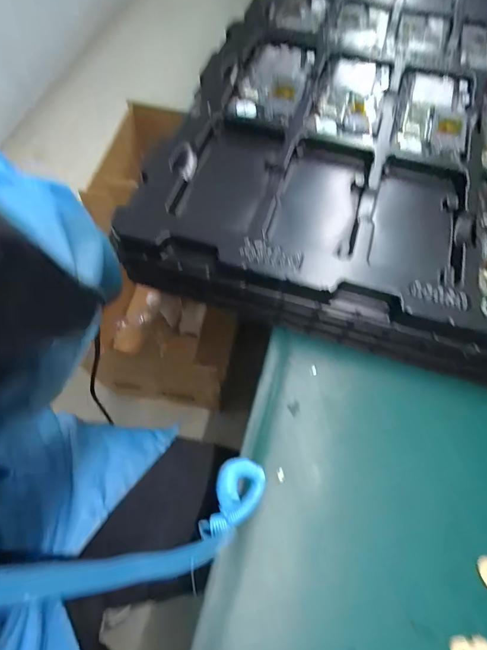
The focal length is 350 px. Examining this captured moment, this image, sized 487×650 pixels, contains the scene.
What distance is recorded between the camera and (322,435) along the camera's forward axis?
281 mm

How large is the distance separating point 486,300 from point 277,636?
0.892 ft

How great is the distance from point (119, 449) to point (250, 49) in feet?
1.486

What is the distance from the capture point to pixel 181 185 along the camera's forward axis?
0.302 meters

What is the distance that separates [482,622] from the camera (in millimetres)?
227

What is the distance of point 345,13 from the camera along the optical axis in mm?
440

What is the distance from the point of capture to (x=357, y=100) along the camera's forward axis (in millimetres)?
340

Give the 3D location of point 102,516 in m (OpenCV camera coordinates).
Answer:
(-0.146, 0.197, 0.360)

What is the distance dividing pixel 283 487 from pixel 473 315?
0.609 ft

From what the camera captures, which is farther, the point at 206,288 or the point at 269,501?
the point at 206,288

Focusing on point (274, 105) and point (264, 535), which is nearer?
point (264, 535)

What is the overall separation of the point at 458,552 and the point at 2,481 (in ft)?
1.199

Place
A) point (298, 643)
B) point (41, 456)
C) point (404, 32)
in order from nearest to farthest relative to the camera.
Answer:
point (298, 643)
point (41, 456)
point (404, 32)

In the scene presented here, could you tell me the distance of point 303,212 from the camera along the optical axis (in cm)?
34.3

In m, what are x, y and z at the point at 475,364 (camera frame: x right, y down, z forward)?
(0.179, 0.030, 0.270)

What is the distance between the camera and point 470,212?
0.936ft

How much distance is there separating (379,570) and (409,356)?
0.524 feet

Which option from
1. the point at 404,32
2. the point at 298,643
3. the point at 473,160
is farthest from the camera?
the point at 404,32

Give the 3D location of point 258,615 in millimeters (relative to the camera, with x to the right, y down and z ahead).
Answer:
(10, 198, 238)

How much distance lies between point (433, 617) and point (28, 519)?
0.323 meters

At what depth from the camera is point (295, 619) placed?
237mm

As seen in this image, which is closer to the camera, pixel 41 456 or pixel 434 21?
pixel 41 456

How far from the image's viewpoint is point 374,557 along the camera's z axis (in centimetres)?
25.1
